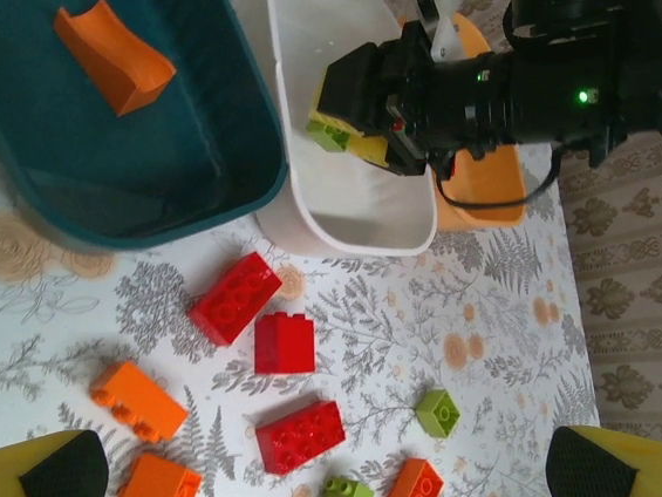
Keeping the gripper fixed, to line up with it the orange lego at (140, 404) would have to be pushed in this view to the right.
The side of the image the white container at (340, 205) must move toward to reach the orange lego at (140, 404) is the left.
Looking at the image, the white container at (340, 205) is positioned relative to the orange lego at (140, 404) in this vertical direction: up.
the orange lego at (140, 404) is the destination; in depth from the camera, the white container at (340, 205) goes closer
